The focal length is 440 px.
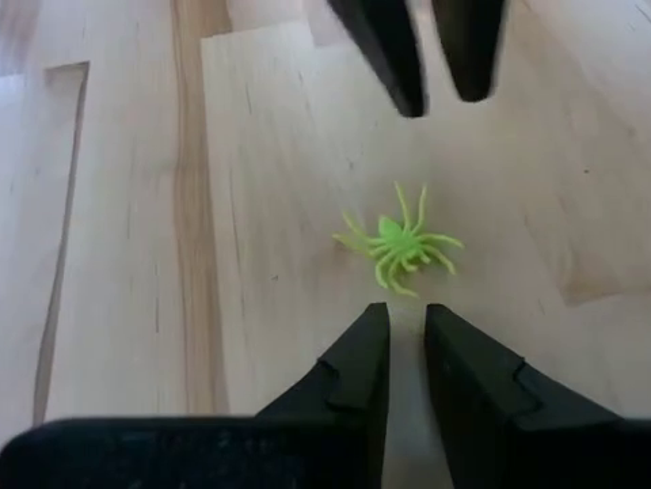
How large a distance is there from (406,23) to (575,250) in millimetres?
75

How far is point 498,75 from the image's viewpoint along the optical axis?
0.151 metres

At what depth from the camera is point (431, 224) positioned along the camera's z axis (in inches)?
4.86

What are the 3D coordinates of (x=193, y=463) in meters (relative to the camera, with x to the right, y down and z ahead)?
(-0.011, 0.018, 0.037)

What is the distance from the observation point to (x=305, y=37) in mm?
174

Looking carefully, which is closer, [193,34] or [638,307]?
[638,307]

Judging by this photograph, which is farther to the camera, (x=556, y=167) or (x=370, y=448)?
(x=556, y=167)

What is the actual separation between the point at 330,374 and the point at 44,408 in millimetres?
82

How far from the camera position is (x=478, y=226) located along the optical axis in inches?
4.78

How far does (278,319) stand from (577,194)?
9.3cm

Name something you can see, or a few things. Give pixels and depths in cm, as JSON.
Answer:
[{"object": "tabletop", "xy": [121, 272], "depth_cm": 12.9}, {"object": "yellow-green spider", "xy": [398, 245], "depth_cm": 12.0}]

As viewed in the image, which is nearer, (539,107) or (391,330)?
(391,330)

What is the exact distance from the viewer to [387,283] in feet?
0.380

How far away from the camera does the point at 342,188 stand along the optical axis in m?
0.134

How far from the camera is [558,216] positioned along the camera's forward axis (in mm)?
120

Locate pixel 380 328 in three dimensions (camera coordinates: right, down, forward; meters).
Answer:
(0.012, 0.017, 0.090)

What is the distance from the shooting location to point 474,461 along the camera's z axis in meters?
0.070
